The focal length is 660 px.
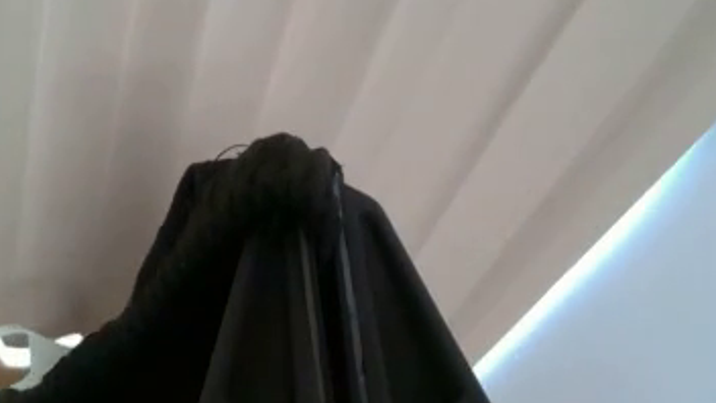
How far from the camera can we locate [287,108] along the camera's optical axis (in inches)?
31.32

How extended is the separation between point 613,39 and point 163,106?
50.7 centimetres

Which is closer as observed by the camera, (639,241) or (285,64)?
(285,64)

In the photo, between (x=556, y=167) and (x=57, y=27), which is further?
(x=556, y=167)

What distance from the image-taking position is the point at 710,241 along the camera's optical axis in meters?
0.840

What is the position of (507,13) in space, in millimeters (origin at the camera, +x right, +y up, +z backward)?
(153, 196, -732)

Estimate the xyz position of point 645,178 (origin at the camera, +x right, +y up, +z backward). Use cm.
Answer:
(36.4, 2.9, -90.9)

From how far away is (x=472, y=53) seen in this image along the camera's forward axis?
764mm

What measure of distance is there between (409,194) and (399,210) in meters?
0.032

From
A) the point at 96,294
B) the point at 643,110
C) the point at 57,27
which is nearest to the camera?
the point at 57,27

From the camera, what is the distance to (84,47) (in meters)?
0.719

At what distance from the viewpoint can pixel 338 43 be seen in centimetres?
74.0

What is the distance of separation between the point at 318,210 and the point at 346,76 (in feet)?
2.203

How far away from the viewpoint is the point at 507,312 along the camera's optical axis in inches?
43.27

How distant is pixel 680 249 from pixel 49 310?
0.917m

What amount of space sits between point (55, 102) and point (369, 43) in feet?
1.228

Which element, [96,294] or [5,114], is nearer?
[5,114]

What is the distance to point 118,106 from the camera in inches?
30.74

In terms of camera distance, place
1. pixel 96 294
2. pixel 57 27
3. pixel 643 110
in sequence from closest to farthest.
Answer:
pixel 57 27 → pixel 643 110 → pixel 96 294

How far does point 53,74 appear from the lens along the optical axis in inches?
28.87

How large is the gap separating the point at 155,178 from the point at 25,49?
22.6 cm

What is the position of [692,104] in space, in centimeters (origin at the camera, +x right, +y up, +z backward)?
(38.5, 11.1, -83.6)

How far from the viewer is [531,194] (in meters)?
0.917
